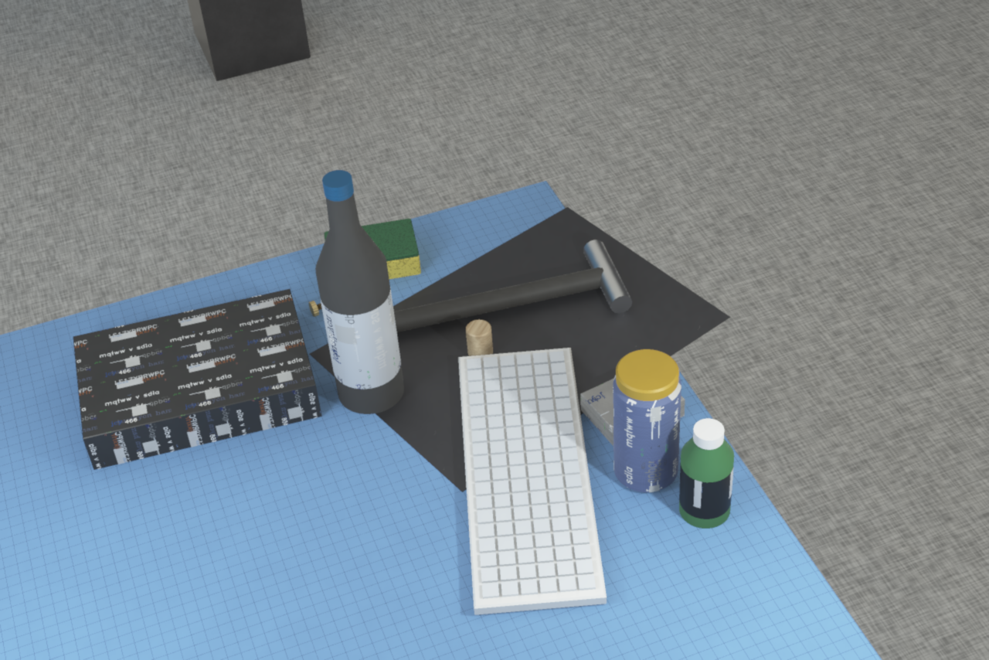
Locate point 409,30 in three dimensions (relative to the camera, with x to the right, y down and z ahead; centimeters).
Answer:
(-20.4, -72.3, 363.7)

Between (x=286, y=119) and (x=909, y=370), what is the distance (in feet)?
4.921

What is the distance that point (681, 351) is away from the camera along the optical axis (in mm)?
2760

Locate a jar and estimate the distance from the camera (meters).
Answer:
[647,420], 1.504 meters

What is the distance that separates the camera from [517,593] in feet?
4.841

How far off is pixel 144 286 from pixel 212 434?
1.389 m

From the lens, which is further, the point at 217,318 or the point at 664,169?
the point at 664,169

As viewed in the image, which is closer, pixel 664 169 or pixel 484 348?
pixel 484 348

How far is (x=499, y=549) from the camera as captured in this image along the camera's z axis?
1.517 m

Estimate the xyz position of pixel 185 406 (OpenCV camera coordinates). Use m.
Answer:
(-0.339, 0.083, 1.648)

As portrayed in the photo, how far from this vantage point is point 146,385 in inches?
65.98

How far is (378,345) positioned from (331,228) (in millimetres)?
153

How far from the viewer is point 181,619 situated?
4.917ft

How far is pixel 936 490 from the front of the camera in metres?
2.482

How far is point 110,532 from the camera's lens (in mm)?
1587

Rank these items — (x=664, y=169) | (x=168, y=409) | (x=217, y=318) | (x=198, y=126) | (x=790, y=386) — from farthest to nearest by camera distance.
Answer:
(x=198, y=126), (x=664, y=169), (x=790, y=386), (x=217, y=318), (x=168, y=409)

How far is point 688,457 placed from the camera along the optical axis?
149.7 cm

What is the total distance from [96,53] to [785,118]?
5.412ft

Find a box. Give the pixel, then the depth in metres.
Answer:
[193,379], 1.679 metres
